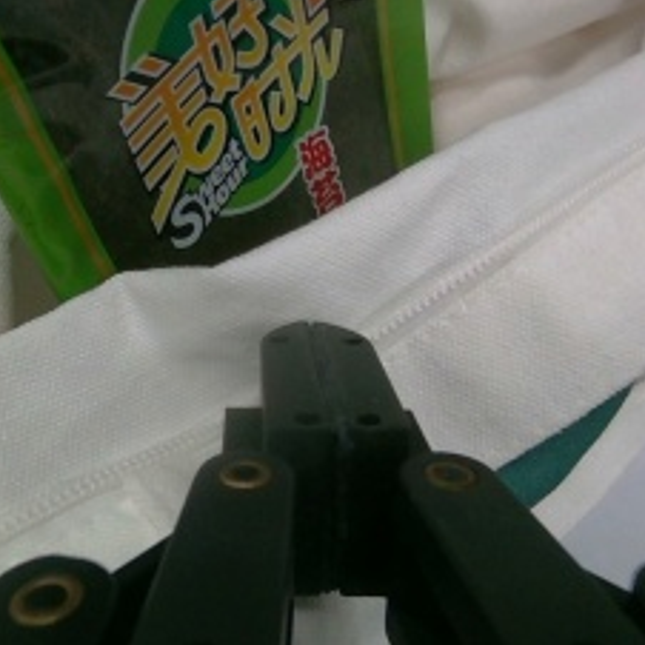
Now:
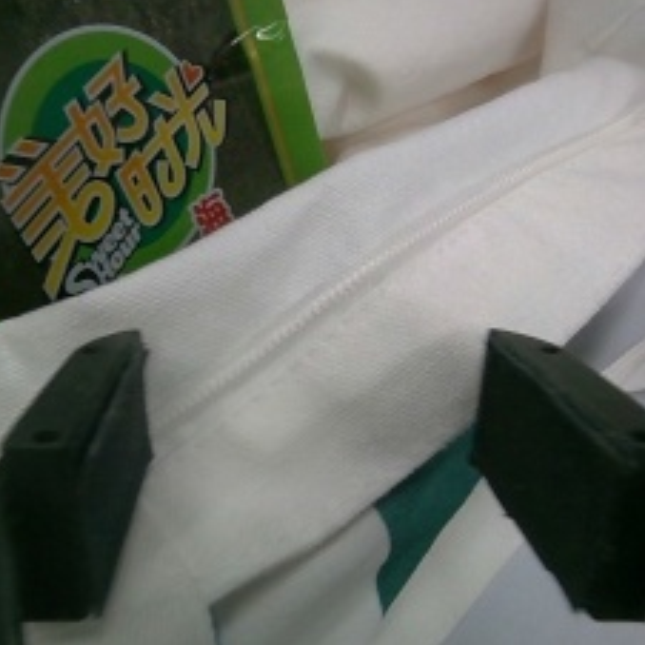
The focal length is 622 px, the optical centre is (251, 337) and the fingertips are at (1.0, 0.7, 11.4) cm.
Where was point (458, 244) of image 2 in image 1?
[586, 225]
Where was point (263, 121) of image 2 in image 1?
[377, 57]
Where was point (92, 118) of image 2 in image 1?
[215, 38]
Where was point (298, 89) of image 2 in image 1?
[416, 27]
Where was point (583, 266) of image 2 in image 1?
out of view
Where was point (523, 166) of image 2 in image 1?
out of view
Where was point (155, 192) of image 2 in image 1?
[265, 125]
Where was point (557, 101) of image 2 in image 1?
out of view
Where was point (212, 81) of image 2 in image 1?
[333, 7]
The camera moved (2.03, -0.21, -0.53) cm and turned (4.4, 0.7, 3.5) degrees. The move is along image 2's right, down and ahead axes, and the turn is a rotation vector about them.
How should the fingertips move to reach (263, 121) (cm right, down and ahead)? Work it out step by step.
Same point in image 1: (377, 57)
Lens distortion: small
Without the rotation = (377, 57) rotated by (-4.4, -0.7, -3.5) degrees = (350, 107)
Disparity in x = 350 - 263 = 87 px
Pixels from centre = 350 - 251 = 99 px
Depth = (focal length × move right - pixels from centre × move ahead) / disparity = (622 × 2.03 - 99 × (-0.53)) / 87 = (1262.66 - (-52.47)) / 87 = 1315.13 / 87 = 15.1 cm
Right of the camera = (x - centre x) × depth / focal length = (263 - 251) × 15.1 / 622 = 0.3 cm
Down from the camera = (y - centre y) × depth / focal length = (121 - 337) × 15.1 / 622 = -5.2 cm
Offset = (right, down, depth) - fingertips = (0.3, -5.2, 15.1) - (1.0, 0.7, 11.4) = (-0.7, -5.9, 3.7) cm
Would closing now pinch that exact spot? no
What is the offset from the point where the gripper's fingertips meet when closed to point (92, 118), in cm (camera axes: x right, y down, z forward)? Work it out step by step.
Same point in image 1: (215, 38)
Lens distortion: small
Without the rotation = (215, 38) rotated by (-4.4, -0.7, -3.5) degrees = (192, 97)
Disparity in x = 192 - 92 = 100 px
Pixels from centre = 192 - 251 = -59 px
Depth = (focal length × move right - pixels from centre × move ahead) / disparity = (622 × 2.03 - (-59) × (-0.53)) / 100 = (1262.66 - 31.27) / 100 = 1231.39 / 100 = 12.3 cm
Right of the camera = (x - centre x) × depth / focal length = (92 - 251) × 12.3 / 622 = -3.1 cm
Down from the camera = (y - centre y) × depth / focal length = (118 - 337) × 12.3 / 622 = -4.3 cm
Offset = (right, down, depth) - fingertips = (-3.1, -4.3, 12.3) - (1.0, 0.7, 11.4) = (-4.1, -5.0, 0.9) cm
Would closing now pinch that exact spot? no
